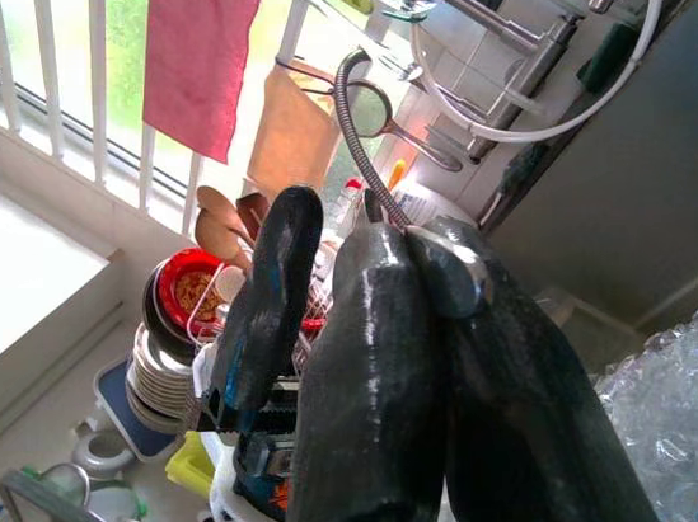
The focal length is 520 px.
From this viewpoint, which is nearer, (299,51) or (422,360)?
(422,360)

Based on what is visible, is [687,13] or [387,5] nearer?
[687,13]

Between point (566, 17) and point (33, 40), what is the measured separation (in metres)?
0.90

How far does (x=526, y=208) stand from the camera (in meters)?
0.57

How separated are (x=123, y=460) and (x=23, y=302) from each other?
397 millimetres

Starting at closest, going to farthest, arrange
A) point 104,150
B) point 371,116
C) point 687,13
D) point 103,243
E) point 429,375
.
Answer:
point 429,375 < point 687,13 < point 371,116 < point 104,150 < point 103,243

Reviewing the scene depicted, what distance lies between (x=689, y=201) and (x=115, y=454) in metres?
1.18

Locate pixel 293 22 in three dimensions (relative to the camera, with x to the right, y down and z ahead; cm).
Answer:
(-7.3, -30.9, 65.8)

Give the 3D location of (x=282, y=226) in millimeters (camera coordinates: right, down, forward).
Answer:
(-20, -11, 157)

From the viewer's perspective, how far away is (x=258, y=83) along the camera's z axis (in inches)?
30.33

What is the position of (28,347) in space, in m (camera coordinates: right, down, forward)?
(-0.648, 0.175, 1.045)

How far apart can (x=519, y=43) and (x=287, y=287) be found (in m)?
0.45

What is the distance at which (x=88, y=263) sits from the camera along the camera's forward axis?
3.621 feet

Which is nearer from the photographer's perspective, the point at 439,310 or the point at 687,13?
the point at 439,310

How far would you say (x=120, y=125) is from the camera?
0.94m

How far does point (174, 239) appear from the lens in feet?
3.38

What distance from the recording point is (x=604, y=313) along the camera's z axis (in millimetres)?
587

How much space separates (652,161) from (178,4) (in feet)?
2.01

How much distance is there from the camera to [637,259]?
0.55 m

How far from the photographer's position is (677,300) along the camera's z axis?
0.56 meters

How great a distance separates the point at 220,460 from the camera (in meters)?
0.19

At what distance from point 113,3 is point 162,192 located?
344mm

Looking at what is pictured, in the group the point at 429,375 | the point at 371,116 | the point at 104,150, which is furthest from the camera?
the point at 104,150
